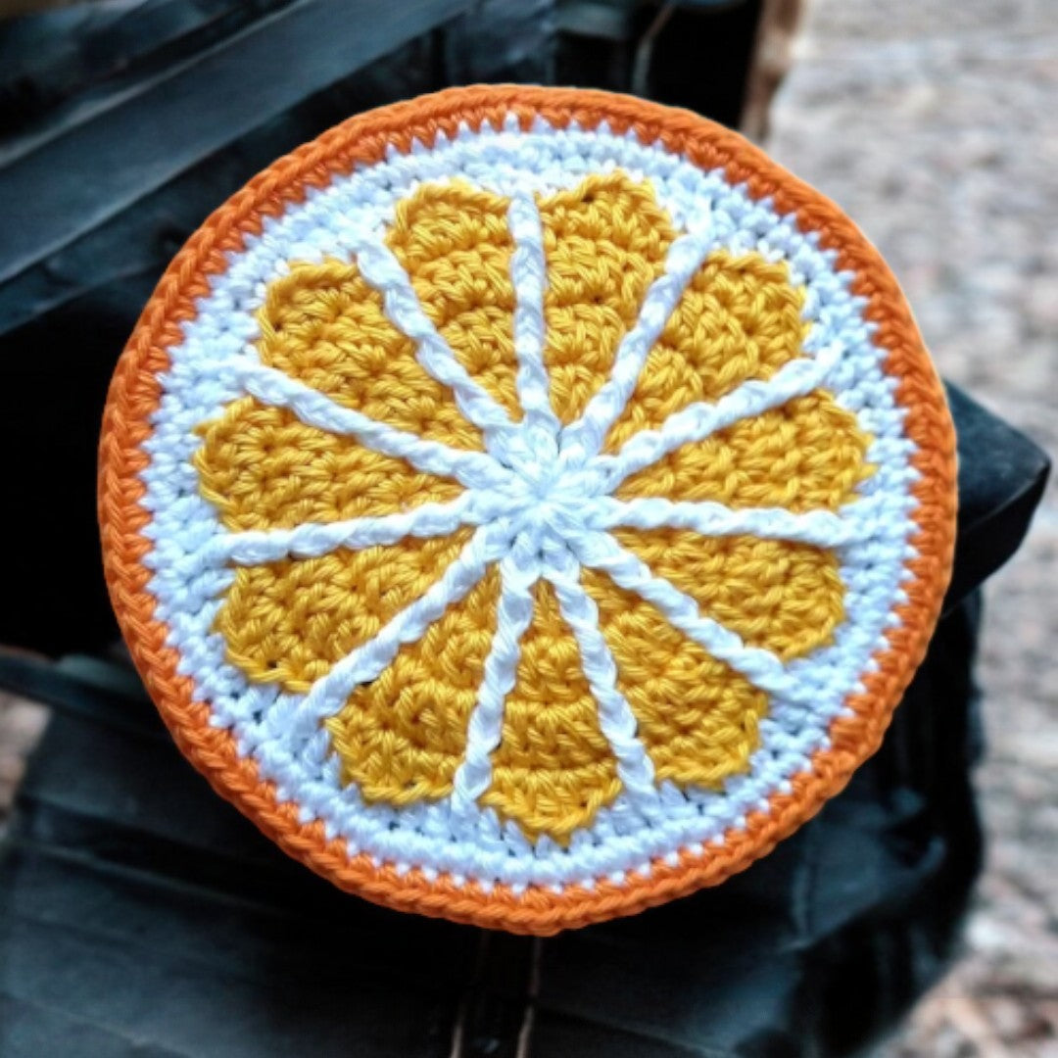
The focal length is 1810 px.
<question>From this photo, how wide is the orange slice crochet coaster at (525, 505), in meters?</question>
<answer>0.120 meters</answer>
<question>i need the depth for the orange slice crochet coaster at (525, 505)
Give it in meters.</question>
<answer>0.253 meters</answer>
